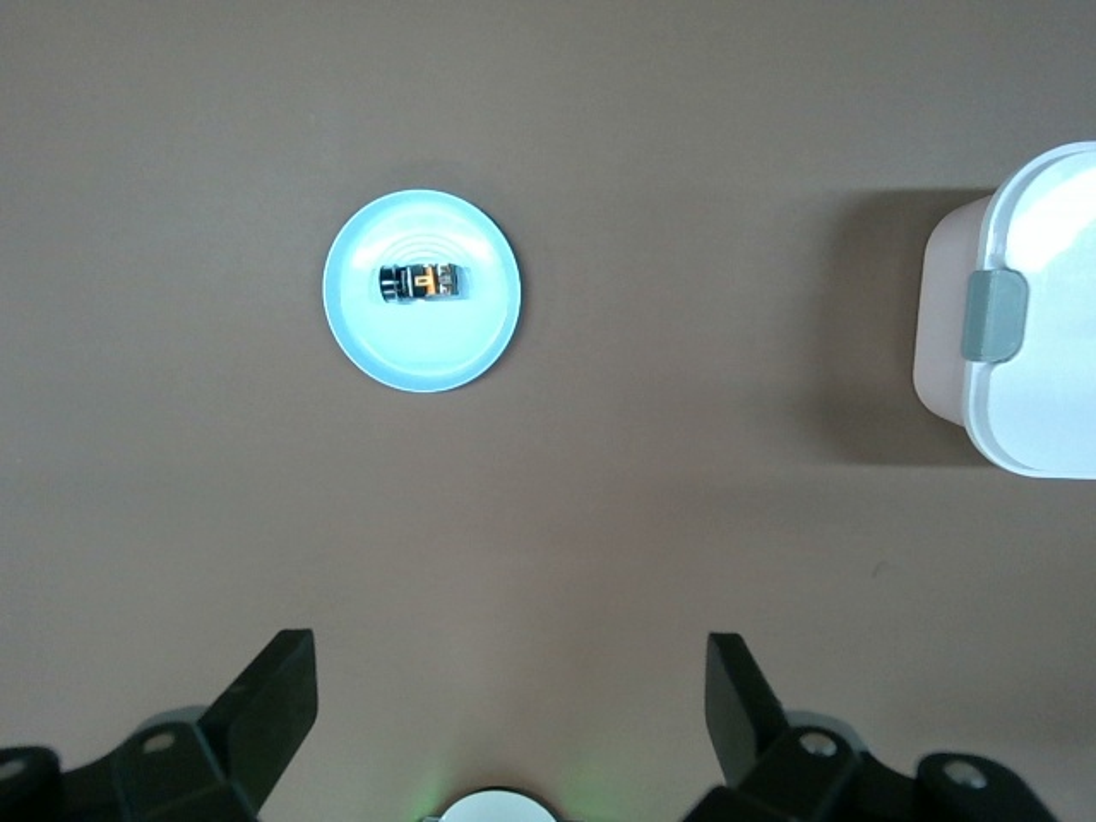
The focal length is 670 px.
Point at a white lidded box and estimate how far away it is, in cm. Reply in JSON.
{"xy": [1028, 326], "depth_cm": 46.8}
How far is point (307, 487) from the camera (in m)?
0.67
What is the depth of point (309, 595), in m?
0.69
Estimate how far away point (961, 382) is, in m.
0.51
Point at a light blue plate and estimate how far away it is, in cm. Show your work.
Pixel: (423, 350)
Opposite edges: (422, 190), (422, 393)
Apparent span = 393 − 190 = 203 px
Actual span ≈ 18.6 cm
Depth = focal length × actual span / apparent span = 670 × 18.6 / 203 = 61.4 cm
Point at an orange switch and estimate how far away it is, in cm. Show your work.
Pixel: (423, 281)
Opposite edges: (379, 282), (458, 282)
Apparent span = 458 − 379 = 79 px
Actual span ≈ 7.3 cm
Depth = focal length × actual span / apparent span = 670 × 7.3 / 79 = 61.9 cm
